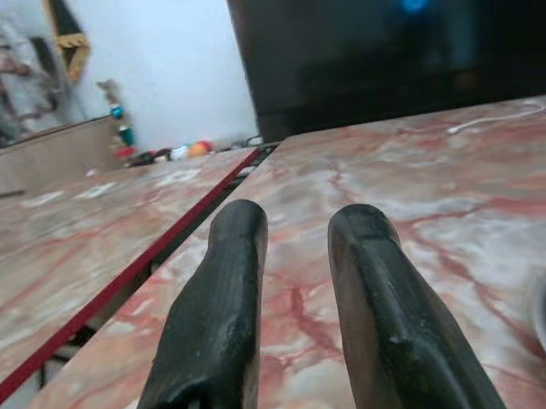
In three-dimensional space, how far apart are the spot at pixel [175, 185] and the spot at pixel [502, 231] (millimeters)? ~679 mm
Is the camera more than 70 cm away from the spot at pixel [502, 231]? nope
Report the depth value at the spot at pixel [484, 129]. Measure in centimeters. ~63.7 cm
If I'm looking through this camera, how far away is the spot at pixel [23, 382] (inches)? ~13.5 in
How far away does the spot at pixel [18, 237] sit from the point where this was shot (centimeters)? ~75.9 cm
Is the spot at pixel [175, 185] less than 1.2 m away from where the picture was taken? yep
